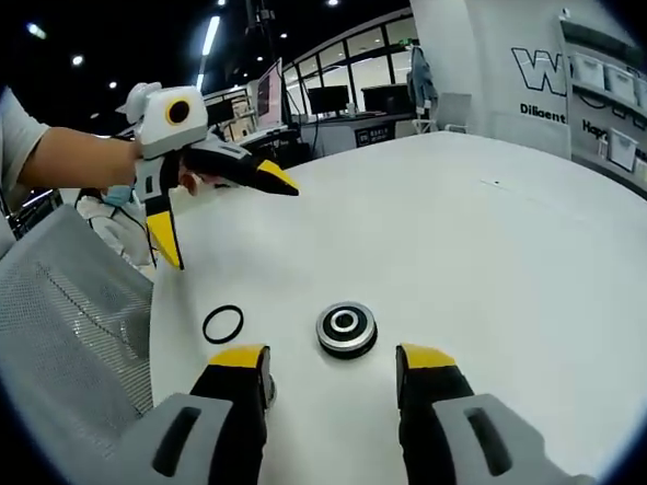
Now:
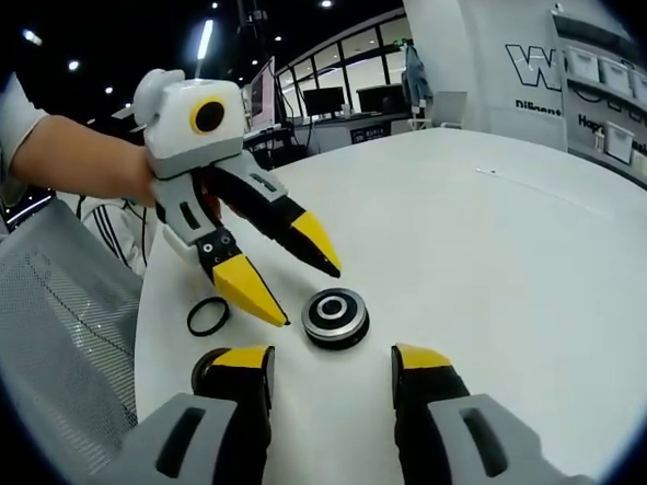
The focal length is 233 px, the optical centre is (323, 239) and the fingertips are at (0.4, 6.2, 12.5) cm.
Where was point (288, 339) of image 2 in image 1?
[301, 348]
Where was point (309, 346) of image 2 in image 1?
[321, 355]
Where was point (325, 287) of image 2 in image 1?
[337, 299]
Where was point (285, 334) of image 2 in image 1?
[296, 342]
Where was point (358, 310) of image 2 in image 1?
[368, 323]
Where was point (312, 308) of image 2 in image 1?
[326, 320]
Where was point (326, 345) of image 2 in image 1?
[338, 355]
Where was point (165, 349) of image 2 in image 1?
[181, 355]
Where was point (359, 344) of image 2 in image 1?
[368, 353]
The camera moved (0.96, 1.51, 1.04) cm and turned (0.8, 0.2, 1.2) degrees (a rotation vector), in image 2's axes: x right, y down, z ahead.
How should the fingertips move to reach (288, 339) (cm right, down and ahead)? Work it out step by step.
In image 1: (301, 348)
Lens distortion: too large to triangulate
Estimated depth ≈ 14.9 cm
Right of the camera ≈ -2.4 cm
Down from the camera ≈ 7.0 cm
From the fingertips = (right, down, depth) - fingertips = (-2.4, 7.0, 14.9) - (0.4, 6.2, 12.5) = (-2.8, 0.8, 2.4) cm
Between the fingers? no
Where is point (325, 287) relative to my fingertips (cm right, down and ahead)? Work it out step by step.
In image 1: (337, 299)
Lens distortion: too large to triangulate
Estimated depth ≈ 18.9 cm
Right of the camera = (x - centre x) · depth / focal length = (325 - 323) · 18.9 / 233 = 0.2 cm
Down from the camera = (y - centre y) · depth / focal length = (287 - 239) · 18.9 / 233 = 3.9 cm
From the fingertips = (right, down, depth) - fingertips = (0.2, 3.9, 18.9) - (0.4, 6.2, 12.5) = (-0.2, -2.3, 6.4) cm
Between the fingers? no
